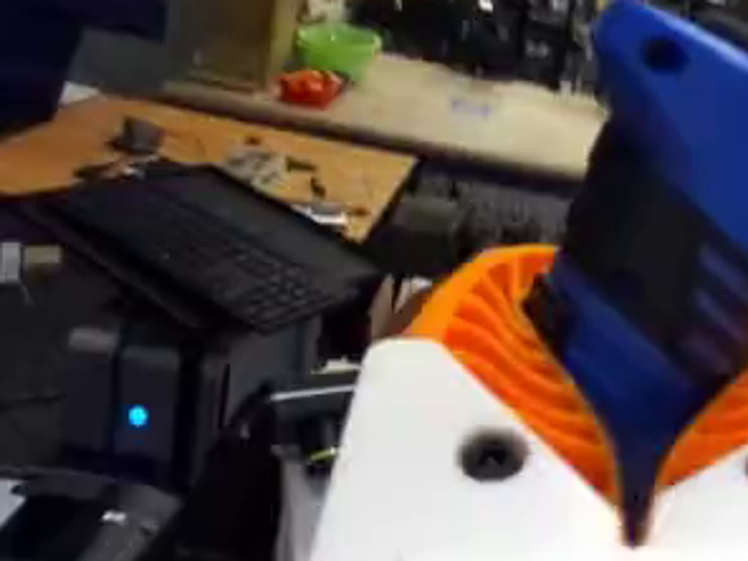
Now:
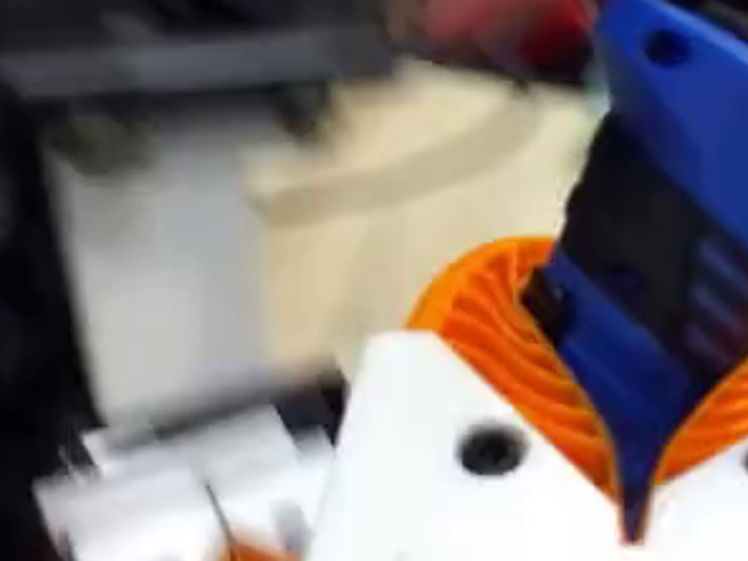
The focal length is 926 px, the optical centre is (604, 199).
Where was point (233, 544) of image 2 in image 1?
out of view
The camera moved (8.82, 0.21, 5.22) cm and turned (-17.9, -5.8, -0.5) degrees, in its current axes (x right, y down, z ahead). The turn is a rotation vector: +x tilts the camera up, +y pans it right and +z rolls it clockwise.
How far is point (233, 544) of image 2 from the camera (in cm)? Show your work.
Same point in image 1: out of view, so can't triangulate
Estimated depth ≈ 28.6 cm
